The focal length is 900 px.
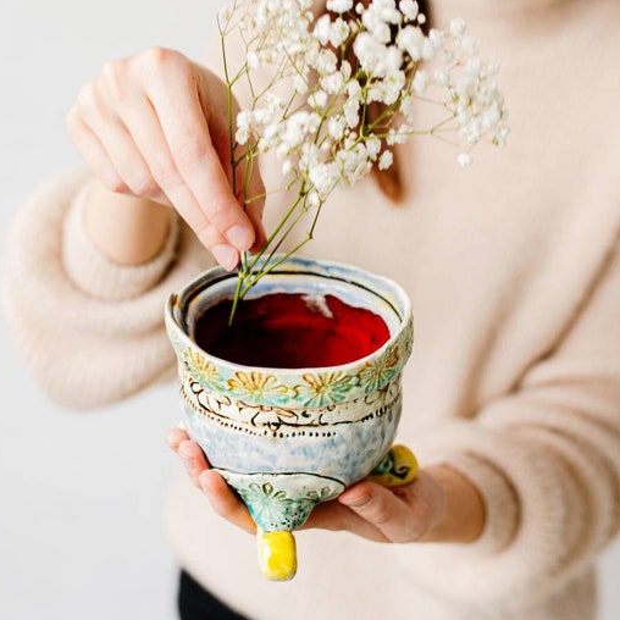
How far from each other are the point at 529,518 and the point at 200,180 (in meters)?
0.50

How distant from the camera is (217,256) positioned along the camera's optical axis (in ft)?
1.77

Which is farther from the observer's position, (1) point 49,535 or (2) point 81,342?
(1) point 49,535

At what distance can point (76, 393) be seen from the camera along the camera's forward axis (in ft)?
2.95

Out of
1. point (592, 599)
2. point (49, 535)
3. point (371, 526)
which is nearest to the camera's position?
point (371, 526)

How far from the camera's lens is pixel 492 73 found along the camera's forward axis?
18.2 inches

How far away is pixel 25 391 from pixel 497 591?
0.85 m

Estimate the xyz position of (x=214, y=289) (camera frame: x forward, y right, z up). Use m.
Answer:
(0.56, -0.06, 0.01)

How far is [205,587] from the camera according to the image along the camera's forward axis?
1.06m

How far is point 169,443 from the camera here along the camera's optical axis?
554mm

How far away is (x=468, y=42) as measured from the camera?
1.50ft

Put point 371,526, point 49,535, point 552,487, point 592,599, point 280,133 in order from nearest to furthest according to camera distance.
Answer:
point 280,133 < point 371,526 < point 552,487 < point 592,599 < point 49,535

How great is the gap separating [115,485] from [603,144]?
3.19ft

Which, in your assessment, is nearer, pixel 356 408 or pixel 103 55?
pixel 356 408

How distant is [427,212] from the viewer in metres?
0.91

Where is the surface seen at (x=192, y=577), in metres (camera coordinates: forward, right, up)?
(1.09, -0.14, -0.33)

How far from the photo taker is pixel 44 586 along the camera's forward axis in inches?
59.7

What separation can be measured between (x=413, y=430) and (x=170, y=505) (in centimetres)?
32

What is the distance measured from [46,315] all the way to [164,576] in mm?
795

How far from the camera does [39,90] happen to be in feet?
3.98

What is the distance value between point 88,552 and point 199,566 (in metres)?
0.56

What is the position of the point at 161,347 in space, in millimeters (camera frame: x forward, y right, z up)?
(876, -145, -36)

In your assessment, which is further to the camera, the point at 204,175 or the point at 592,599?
the point at 592,599
